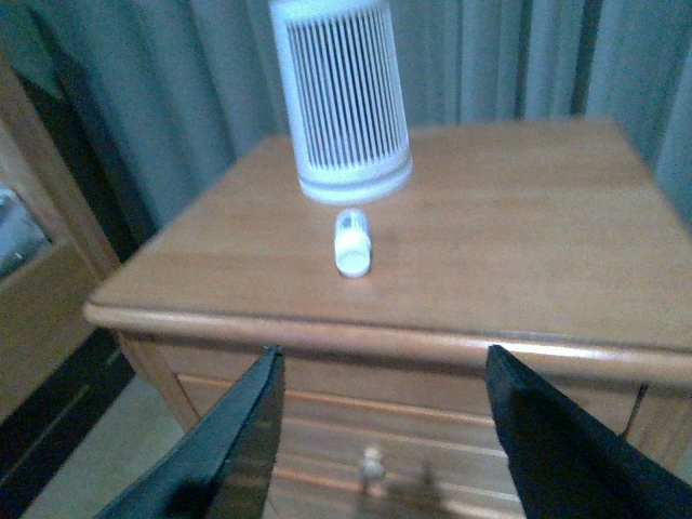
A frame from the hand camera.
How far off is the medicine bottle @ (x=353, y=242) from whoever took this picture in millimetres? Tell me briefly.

320 millimetres, roughly.

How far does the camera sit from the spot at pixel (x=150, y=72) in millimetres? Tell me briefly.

Somewhere near 805 millimetres.

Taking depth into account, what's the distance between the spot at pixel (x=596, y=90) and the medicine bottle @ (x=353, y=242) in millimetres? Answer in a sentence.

It comes to 510 millimetres.

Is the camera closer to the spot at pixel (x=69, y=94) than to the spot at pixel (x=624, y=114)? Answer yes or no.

no

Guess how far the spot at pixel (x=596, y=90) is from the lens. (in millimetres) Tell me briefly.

About 608 millimetres from the camera.

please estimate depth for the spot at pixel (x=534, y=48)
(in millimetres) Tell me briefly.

About 594 millimetres from the camera.

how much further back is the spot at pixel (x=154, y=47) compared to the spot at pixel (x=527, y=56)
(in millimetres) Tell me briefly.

About 136 millimetres.

